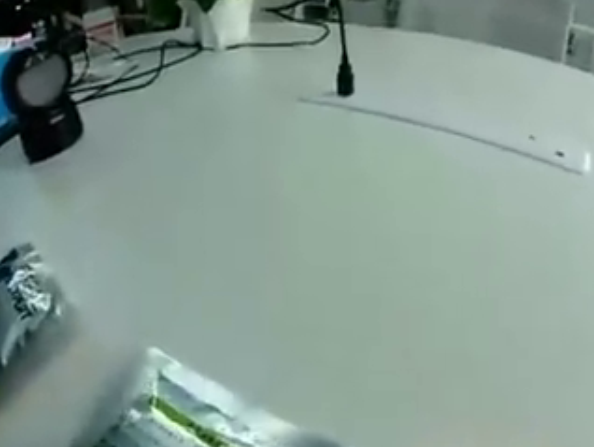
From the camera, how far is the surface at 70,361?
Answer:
163 mm
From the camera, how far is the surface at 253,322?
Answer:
175 mm
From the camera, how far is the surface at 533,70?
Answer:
571 mm
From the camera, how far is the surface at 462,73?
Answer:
505 mm
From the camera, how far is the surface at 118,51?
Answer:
1051 mm
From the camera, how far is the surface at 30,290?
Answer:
185 mm
